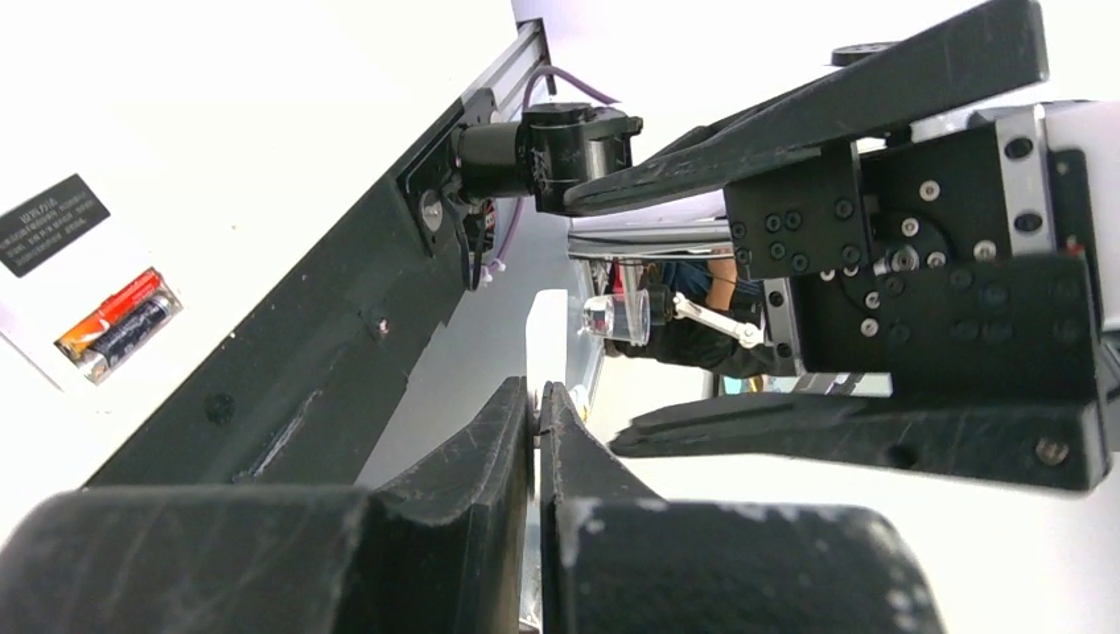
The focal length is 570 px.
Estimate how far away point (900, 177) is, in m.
0.166
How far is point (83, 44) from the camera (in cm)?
21.0
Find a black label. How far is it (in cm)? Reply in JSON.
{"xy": [64, 211], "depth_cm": 18.8}
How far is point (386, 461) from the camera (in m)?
0.397
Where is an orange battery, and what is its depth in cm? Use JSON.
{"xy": [114, 309], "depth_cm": 20.6}
